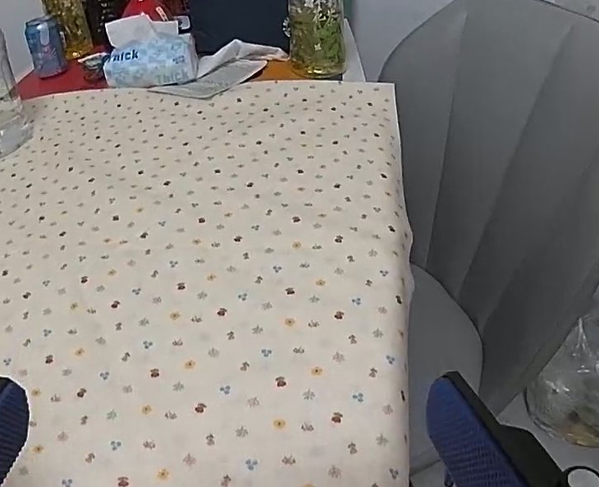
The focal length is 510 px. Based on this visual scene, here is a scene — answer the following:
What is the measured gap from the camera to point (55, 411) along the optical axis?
308 mm

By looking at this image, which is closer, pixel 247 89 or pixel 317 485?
pixel 317 485

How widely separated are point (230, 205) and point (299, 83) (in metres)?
0.280

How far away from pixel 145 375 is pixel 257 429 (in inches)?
3.60

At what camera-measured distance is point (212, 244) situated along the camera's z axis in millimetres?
443

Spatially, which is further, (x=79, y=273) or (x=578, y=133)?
(x=578, y=133)

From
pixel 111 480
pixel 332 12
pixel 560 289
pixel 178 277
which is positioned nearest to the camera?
pixel 111 480

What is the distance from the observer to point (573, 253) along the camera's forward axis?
500 mm

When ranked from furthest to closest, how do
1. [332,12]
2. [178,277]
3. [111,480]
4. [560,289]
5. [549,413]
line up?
[549,413], [332,12], [560,289], [178,277], [111,480]

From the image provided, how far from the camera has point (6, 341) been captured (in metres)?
0.354

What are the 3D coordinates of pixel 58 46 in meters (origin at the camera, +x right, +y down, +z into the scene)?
(-0.430, -0.363, 0.795)

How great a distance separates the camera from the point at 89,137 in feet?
1.995

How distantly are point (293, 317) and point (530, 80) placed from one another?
48.6cm

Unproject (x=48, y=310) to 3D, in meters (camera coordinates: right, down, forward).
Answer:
(-0.207, 0.057, 0.380)

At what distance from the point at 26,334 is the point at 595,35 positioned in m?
0.710

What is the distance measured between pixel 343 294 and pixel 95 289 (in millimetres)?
205

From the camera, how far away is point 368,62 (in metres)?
1.135

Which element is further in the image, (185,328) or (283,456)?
(185,328)

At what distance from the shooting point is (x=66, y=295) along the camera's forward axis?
393 mm

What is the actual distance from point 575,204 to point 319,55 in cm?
41.6

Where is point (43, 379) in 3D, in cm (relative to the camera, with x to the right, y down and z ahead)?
(-18.7, 10.3, 33.0)

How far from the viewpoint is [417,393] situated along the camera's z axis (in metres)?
0.656

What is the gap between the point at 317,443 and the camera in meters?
0.298
